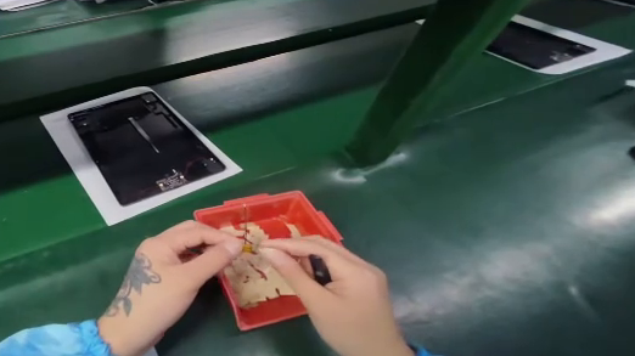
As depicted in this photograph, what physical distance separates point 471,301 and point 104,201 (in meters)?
0.406

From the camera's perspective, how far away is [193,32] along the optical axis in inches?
36.94

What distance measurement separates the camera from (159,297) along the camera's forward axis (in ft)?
0.919

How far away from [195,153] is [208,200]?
9.7cm

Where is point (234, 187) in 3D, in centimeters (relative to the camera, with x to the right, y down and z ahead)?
(-10.2, 2.0, 52.3)

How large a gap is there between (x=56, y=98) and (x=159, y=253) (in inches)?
18.75

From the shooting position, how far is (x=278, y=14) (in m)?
1.054

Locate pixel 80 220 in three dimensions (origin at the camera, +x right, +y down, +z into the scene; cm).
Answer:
(-27.5, 8.0, 43.3)

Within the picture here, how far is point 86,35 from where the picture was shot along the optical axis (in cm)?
76.1

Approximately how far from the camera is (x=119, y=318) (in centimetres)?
27.3

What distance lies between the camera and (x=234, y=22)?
3.246 feet

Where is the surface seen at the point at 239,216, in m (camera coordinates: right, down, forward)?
(-0.090, 0.063, 0.486)

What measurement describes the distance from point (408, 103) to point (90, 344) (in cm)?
39.3

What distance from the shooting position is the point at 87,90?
1.918ft

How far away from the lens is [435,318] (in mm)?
487

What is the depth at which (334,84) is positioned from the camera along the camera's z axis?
75.3 centimetres

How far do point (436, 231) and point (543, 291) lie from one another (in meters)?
0.103

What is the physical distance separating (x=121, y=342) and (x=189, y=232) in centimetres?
10.5
